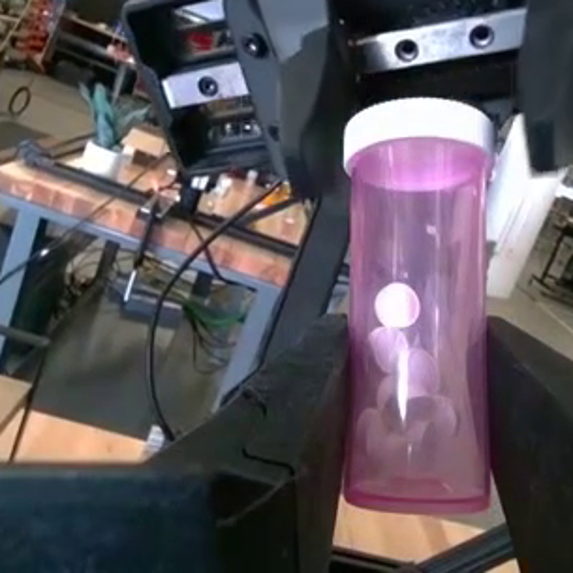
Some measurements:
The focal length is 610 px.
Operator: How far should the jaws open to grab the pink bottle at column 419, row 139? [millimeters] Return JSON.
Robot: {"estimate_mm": 22}
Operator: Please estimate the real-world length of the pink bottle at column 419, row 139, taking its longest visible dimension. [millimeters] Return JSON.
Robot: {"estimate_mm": 68}
